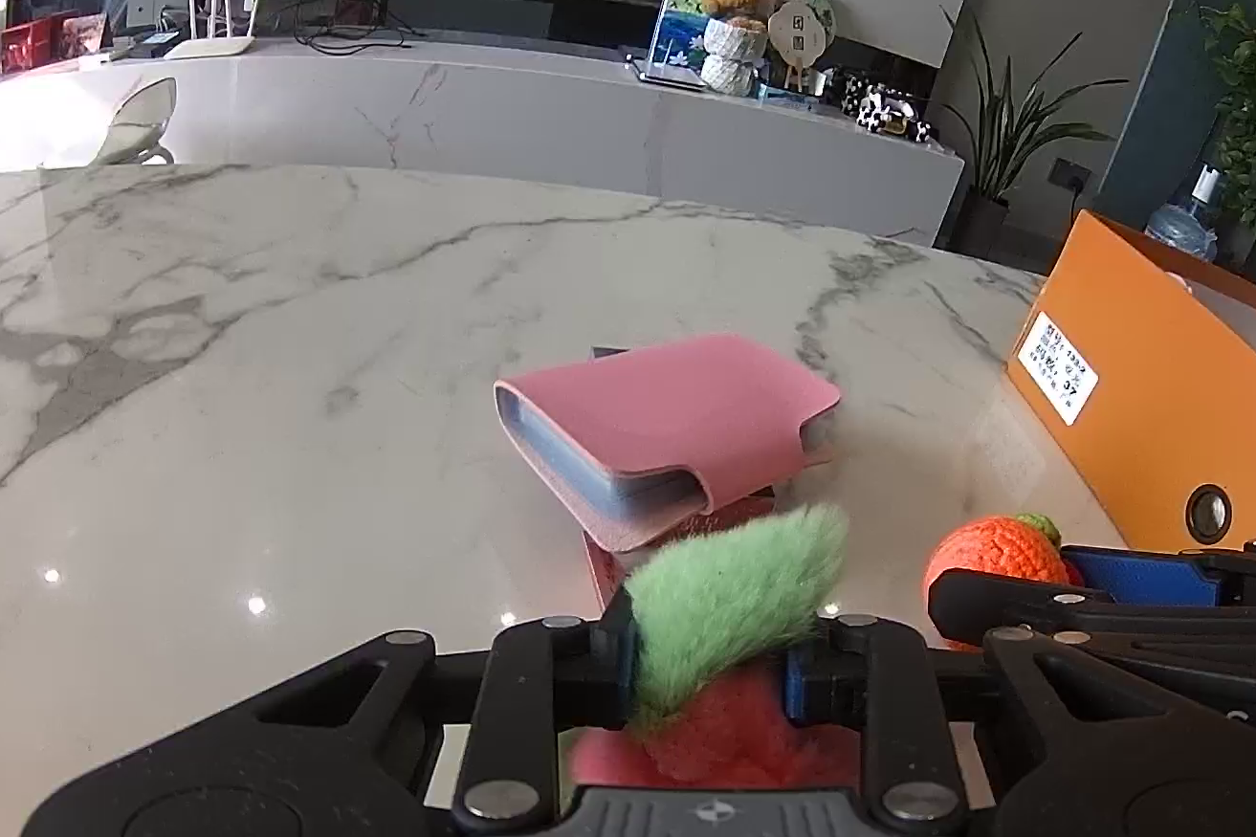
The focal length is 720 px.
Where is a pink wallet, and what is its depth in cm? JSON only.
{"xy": [653, 436], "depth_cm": 21.5}
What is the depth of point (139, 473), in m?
0.198
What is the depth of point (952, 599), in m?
0.175
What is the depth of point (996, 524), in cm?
18.8
